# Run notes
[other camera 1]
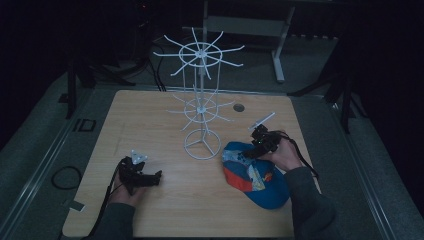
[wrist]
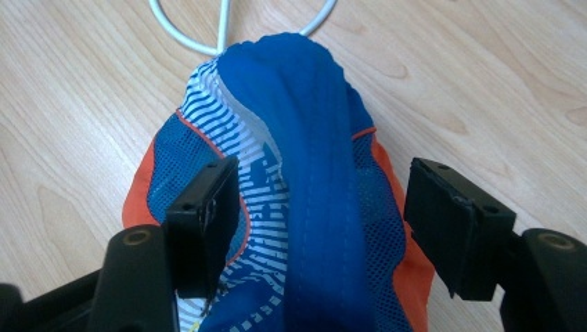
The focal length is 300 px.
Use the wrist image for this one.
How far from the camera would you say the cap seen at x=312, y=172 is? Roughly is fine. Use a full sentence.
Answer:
As far as I can tell, the cap seen at x=312, y=172 is 8 cm from the camera.
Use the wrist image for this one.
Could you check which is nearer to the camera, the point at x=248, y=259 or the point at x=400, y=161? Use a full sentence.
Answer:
Comparing the point at x=248, y=259 and the point at x=400, y=161, the smaller distance from the camera belongs to the point at x=248, y=259.
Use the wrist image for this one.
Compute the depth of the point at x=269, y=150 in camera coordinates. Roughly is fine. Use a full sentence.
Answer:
The range from the camera to the point at x=269, y=150 is 13 cm.
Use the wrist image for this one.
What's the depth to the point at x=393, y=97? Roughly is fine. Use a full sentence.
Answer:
The camera sees the point at x=393, y=97 at a depth of 19 cm.
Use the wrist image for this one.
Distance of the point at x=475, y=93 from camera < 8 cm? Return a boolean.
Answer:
False
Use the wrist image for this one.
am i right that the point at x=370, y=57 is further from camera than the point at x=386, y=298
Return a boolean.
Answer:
True
